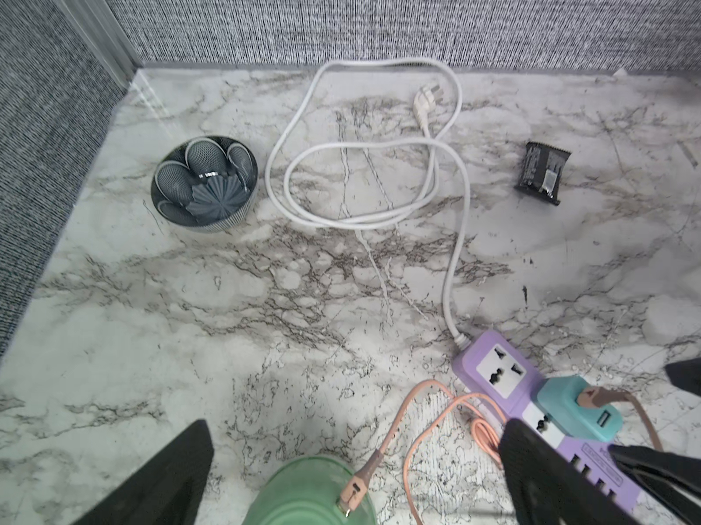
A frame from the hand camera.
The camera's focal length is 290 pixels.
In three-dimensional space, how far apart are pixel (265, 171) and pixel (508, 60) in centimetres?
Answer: Approximately 41.4 centimeters.
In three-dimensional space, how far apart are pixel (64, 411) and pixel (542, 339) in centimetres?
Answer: Approximately 47.6 centimeters.
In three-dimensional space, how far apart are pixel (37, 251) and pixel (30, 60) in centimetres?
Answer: Approximately 22.7 centimeters.
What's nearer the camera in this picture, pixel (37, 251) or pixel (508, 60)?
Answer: Pixel (37, 251) is closer.
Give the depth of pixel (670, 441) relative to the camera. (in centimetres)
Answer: The camera is 26.6 centimeters from pixel (670, 441).
